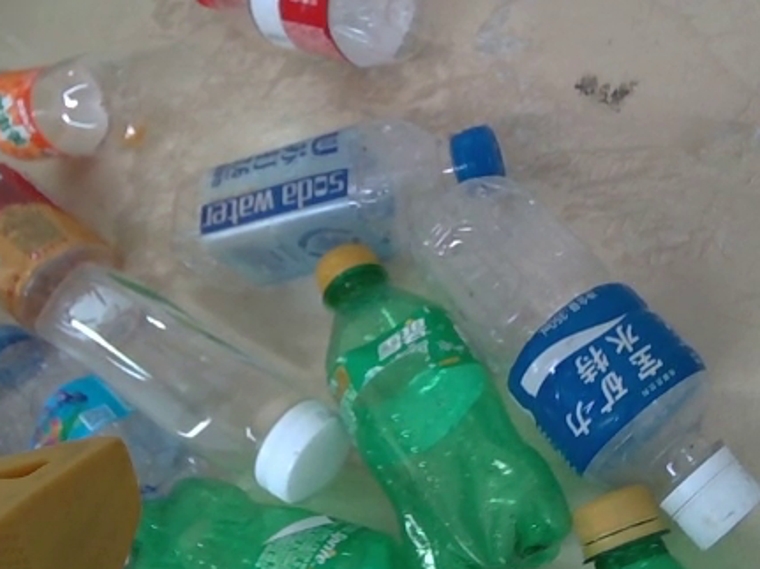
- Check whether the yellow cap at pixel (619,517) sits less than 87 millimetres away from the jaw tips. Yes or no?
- no
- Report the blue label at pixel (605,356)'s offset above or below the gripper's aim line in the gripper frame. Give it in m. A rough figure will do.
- Go 0.08 metres down.
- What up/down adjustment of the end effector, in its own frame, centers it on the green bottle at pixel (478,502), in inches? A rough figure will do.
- Move the gripper 5 inches down.
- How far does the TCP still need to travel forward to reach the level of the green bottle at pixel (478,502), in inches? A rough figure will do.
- Something like 4 inches.
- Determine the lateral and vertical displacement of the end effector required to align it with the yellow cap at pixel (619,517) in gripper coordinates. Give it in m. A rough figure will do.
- Move 0.05 metres right and 0.12 metres down.
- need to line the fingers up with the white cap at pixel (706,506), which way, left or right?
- My answer: right.
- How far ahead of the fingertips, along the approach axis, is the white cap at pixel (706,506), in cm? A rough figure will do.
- Roughly 9 centimetres ahead of the tips.
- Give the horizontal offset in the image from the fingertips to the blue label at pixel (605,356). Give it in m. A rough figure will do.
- Estimate: 0.04 metres right.
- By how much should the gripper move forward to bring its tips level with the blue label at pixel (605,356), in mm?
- About 124 millimetres, forward only.
